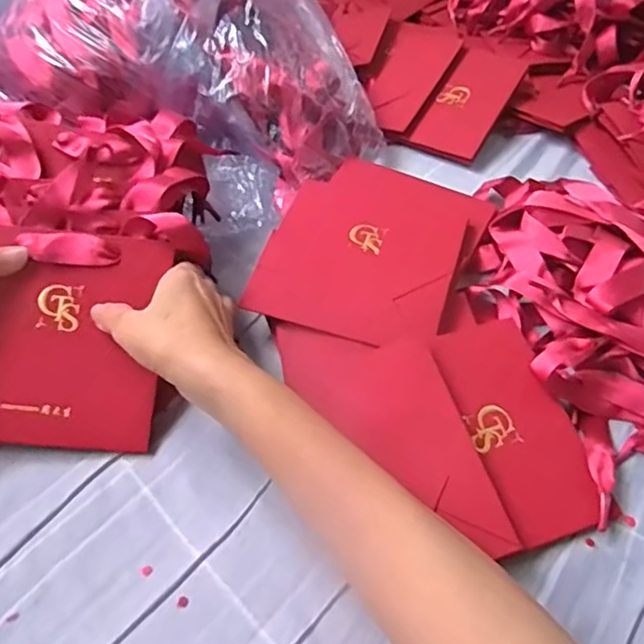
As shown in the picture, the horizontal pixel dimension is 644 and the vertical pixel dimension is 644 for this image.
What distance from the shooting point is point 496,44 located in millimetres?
658

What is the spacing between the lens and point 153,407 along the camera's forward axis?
39.1 cm

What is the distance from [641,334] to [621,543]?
132mm

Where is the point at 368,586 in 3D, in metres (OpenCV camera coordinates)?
(0.020, 0.114, 0.261)

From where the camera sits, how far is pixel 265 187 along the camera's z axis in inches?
19.97

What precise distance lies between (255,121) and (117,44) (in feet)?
0.435

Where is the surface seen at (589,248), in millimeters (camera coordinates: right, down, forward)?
(195, -53, 429)

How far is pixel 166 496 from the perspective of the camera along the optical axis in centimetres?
37.1

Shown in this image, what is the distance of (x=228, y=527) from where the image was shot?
0.356 meters

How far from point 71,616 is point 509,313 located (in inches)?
12.96

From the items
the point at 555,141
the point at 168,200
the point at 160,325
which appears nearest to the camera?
the point at 160,325

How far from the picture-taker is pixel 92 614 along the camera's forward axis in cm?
32.9

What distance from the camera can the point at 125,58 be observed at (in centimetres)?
50.5

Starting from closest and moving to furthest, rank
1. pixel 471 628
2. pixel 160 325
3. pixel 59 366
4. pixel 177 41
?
pixel 471 628 → pixel 160 325 → pixel 59 366 → pixel 177 41

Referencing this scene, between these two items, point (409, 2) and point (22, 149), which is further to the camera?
point (409, 2)

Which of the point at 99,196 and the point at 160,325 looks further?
the point at 99,196

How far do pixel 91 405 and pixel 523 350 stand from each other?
0.947 feet

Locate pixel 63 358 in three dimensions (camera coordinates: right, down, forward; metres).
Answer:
(-0.168, 0.024, 0.391)

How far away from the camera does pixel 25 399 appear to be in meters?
0.384

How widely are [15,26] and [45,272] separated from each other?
1.037ft

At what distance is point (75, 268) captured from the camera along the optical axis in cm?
39.9

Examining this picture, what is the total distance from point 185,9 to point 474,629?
499mm

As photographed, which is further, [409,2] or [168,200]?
[409,2]
